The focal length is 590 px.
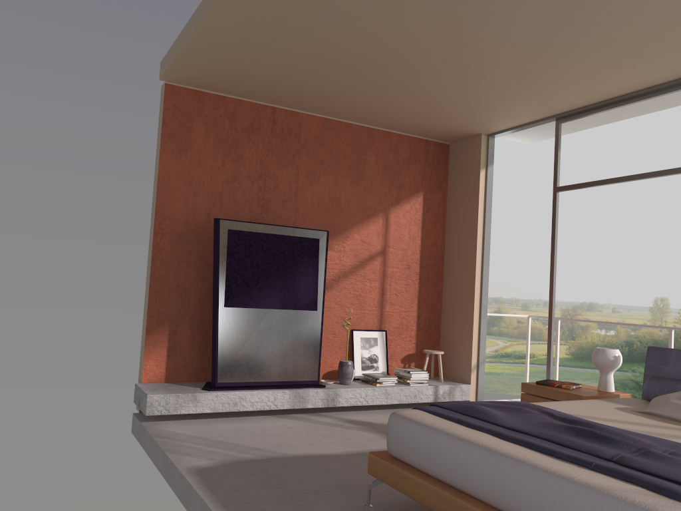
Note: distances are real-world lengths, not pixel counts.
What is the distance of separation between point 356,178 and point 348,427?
277 centimetres

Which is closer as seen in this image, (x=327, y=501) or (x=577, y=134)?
(x=327, y=501)

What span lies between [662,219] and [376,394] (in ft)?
65.9

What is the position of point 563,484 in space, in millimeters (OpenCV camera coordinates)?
(874, 895, 2310)

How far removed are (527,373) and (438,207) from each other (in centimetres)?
227

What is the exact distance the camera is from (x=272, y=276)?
572cm

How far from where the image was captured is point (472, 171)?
6937 millimetres

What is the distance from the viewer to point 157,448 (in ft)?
14.7

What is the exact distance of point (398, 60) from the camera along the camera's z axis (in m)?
4.86

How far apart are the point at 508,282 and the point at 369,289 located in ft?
57.2

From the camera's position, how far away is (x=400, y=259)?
6956mm

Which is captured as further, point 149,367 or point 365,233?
point 365,233

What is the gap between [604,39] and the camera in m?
4.26

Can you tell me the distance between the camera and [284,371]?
5.69m

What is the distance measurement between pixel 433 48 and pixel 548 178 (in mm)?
19894

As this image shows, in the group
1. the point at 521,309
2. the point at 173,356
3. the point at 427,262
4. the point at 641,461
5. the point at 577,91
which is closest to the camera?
the point at 641,461

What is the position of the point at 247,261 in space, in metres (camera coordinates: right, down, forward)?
(-0.88, 0.06, 5.61)

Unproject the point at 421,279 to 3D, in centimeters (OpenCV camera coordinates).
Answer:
(98, 29, 709)

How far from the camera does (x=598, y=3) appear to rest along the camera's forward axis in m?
3.76

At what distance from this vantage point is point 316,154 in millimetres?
6456

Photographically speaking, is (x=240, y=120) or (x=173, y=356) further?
(x=240, y=120)

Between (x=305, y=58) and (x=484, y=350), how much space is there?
12.5 ft

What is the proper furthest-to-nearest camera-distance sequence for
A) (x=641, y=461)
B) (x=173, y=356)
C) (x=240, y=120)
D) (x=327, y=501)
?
1. (x=240, y=120)
2. (x=173, y=356)
3. (x=327, y=501)
4. (x=641, y=461)
